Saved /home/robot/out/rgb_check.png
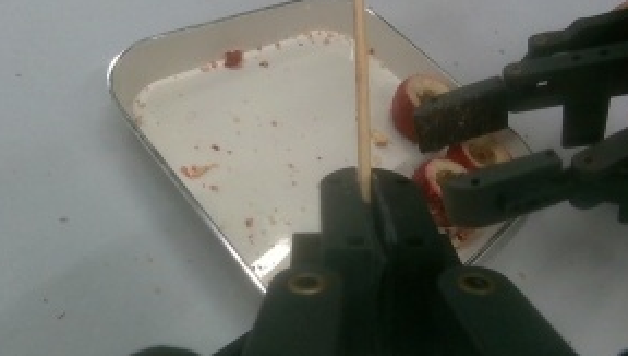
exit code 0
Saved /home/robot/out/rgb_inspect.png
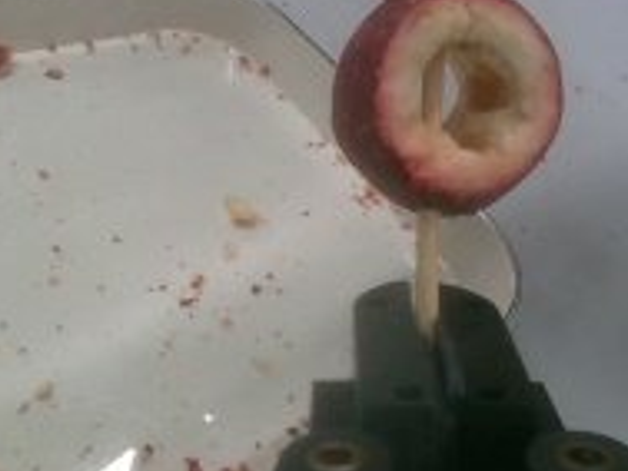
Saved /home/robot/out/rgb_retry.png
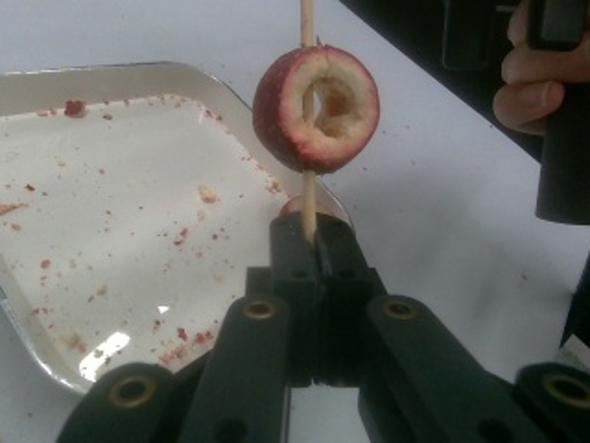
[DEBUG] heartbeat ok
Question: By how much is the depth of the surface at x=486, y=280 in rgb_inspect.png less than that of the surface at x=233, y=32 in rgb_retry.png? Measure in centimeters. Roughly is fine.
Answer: 13 cm

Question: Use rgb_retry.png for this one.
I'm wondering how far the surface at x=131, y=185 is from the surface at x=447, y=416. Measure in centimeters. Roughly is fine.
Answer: 16 cm

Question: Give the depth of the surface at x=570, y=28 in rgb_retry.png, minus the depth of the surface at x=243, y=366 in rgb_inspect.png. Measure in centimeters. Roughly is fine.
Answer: -4 cm

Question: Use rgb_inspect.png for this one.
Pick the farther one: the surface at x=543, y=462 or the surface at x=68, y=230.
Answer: the surface at x=68, y=230

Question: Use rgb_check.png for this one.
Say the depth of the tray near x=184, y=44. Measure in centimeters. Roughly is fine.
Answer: 20 cm

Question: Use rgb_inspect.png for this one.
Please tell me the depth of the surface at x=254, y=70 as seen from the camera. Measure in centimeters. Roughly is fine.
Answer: 23 cm

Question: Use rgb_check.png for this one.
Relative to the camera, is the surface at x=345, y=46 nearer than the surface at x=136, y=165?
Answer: no

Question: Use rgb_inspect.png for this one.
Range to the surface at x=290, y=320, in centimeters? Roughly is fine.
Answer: 17 cm

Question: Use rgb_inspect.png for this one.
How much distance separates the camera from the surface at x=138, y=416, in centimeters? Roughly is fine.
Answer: 14 cm

